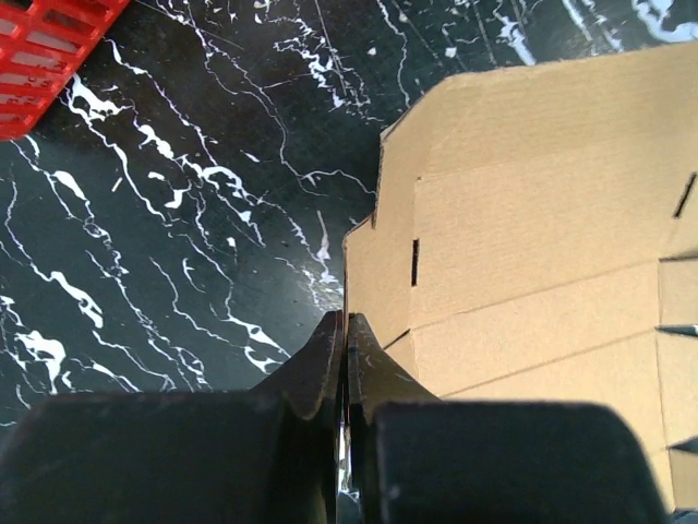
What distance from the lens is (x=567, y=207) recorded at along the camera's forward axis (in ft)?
0.72

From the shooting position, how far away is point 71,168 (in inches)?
11.57

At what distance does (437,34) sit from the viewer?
0.26m

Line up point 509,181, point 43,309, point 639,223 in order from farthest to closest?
1. point 43,309
2. point 639,223
3. point 509,181

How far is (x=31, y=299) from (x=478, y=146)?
1.090 feet

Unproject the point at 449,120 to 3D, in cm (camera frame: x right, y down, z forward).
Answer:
(3.7, -5.4, 15.8)

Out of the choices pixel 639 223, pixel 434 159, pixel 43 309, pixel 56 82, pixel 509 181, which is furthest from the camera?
pixel 43 309

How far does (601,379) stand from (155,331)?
12.18 inches

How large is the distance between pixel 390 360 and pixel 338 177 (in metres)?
0.20

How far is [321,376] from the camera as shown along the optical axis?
0.09 meters

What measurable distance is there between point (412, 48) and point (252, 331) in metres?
0.22

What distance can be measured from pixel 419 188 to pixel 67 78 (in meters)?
0.24

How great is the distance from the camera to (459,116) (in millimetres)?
158

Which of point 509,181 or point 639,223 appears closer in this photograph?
point 509,181

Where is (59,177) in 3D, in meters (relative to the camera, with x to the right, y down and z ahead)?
(-0.205, -0.062, 0.296)

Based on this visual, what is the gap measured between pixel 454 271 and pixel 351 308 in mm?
79

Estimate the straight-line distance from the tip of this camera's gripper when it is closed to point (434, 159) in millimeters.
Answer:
77

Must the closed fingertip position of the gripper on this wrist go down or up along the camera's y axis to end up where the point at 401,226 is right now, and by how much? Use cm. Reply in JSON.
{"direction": "up", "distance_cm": 3.6}

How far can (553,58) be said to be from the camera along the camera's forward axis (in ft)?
0.85

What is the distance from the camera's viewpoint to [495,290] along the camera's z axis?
0.23 m

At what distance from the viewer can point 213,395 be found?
0.03 meters

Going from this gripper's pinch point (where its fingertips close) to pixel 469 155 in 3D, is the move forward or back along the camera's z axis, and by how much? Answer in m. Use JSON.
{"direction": "forward", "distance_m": 0.030}

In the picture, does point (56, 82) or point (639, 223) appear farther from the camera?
point (56, 82)

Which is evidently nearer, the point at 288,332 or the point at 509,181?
the point at 509,181

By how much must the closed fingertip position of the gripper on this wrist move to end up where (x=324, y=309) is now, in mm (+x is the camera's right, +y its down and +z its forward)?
(-16, 11, 151)

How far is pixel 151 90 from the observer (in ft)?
0.92

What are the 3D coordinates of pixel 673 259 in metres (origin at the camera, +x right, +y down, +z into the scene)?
(0.201, -0.004, 0.261)
